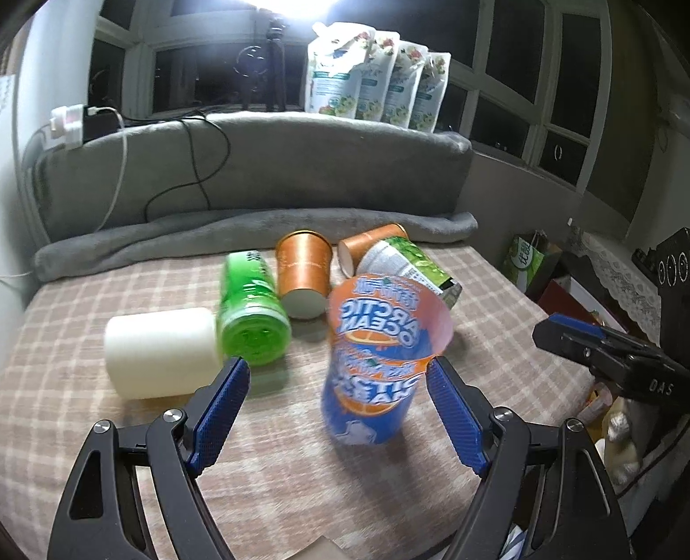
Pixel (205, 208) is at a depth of 37.2cm.
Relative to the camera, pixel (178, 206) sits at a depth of 35.1cm.
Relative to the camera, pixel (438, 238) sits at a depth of 48.5cm.
